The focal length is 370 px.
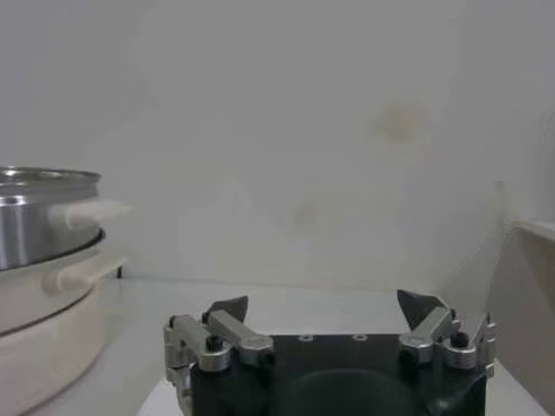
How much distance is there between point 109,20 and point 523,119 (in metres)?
0.766

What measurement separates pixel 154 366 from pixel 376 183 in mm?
464

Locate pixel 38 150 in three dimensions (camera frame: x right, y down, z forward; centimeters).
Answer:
(-44.2, -10.6, 72.7)

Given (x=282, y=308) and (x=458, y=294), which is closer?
(x=282, y=308)

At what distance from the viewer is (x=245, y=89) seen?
2.205 feet

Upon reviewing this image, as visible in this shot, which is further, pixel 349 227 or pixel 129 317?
pixel 349 227

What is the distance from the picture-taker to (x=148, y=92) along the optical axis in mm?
692

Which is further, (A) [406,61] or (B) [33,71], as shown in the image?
(B) [33,71]

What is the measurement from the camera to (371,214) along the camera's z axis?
0.686 m

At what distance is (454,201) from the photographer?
0.672m

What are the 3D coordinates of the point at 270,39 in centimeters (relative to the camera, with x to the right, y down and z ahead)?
(-1.1, -29.6, 65.9)

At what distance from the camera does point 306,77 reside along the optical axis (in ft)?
2.162

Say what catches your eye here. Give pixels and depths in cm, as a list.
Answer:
- steamer (10, 260): 33.9 cm

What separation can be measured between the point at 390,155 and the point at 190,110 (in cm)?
37.1

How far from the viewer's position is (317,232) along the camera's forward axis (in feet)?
2.289

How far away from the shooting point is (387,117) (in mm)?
658

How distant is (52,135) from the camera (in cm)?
72.1

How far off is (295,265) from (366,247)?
0.140 meters
